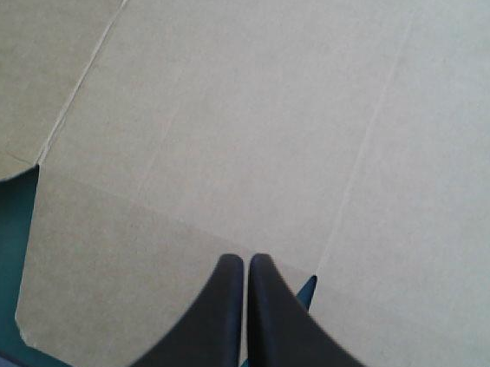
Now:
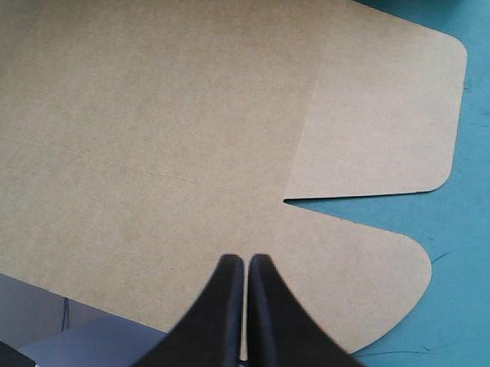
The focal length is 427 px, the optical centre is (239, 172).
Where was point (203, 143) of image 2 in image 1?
[118, 192]
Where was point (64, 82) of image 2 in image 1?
out of view
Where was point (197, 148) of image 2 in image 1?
[111, 198]
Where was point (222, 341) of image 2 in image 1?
on the gripper
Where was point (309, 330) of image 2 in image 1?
on the gripper
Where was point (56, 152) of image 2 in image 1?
out of view
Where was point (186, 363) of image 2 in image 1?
on the gripper
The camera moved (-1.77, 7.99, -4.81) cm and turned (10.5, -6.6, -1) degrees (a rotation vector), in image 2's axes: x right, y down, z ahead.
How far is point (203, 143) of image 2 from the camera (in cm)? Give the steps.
Same point in image 1: (118, 192)
Lens distortion: small
Without the rotation = (118, 192) rotated by (-10.5, 6.6, 1) degrees = (166, 269)
Shift in y = 269 - 143 = 126 px
Pixels from centre = 269 - 172 = 97 px
Depth = (focal length * move down - pixels from centre * move ahead) / shift = (427 * 7.99 - 97 * (-4.81)) / 126 = (3411.73 - (-466.57)) / 126 = 3878.3 / 126 = 30.8 cm
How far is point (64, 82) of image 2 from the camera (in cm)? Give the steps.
Same point in image 1: out of view, so can't triangulate
Estimated depth ~ 35.3 cm
